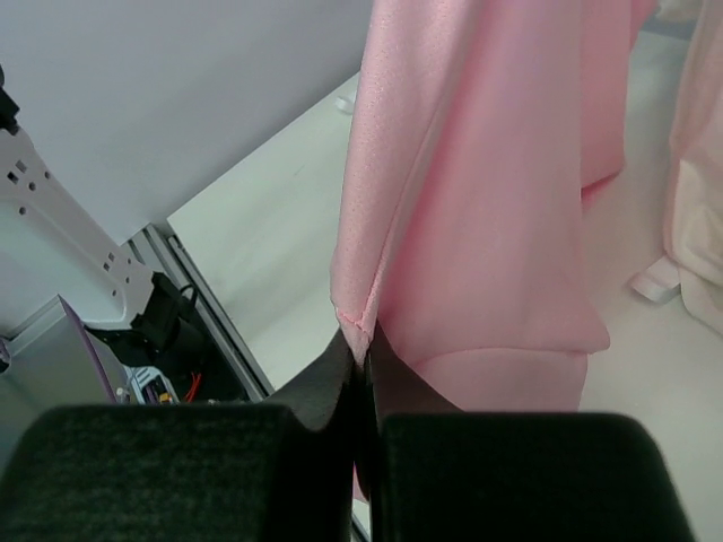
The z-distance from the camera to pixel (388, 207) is 11.5 cm.
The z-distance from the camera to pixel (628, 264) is 43.9 cm.
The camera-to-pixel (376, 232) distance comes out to 11.5 cm.
